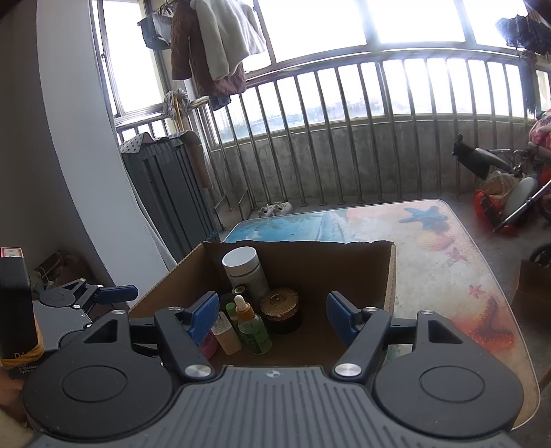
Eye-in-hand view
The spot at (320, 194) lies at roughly 1.859 meters from the camera.
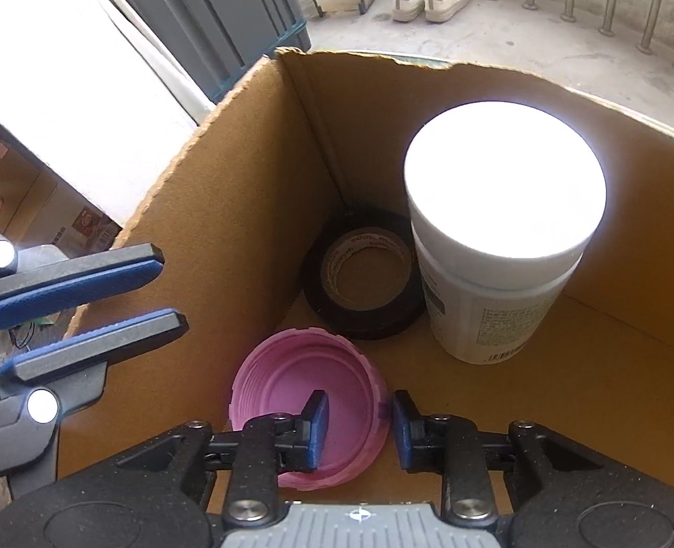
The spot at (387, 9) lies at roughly 1.141 meters from the camera.
